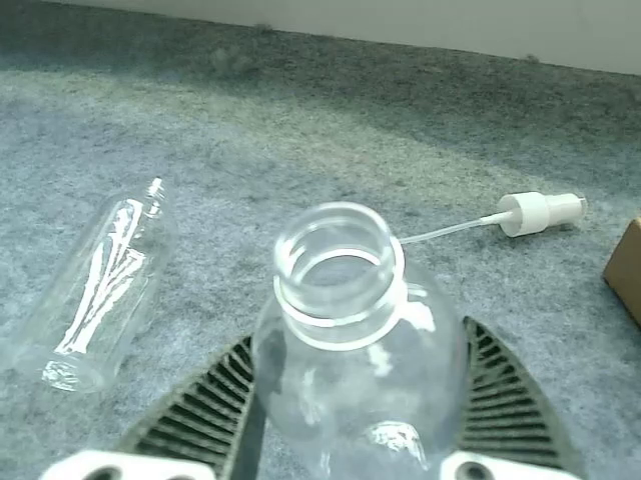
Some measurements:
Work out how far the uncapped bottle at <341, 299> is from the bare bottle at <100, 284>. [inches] 5.8in
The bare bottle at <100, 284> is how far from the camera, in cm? 19.3cm
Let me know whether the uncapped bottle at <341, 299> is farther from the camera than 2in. yep
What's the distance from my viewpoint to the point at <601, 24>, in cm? 35.0cm
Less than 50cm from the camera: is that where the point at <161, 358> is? yep
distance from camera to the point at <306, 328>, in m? 0.091m
